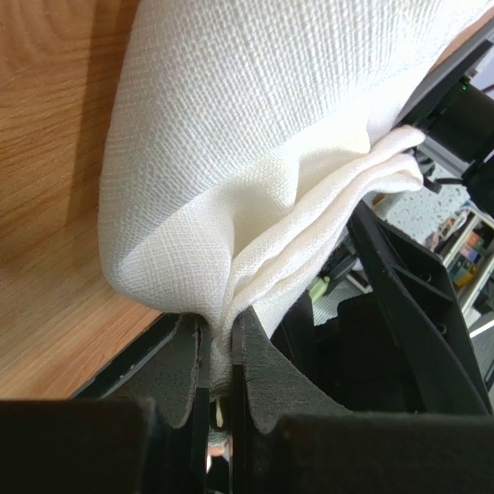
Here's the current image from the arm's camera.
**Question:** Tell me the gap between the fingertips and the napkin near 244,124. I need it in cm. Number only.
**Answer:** 7.4

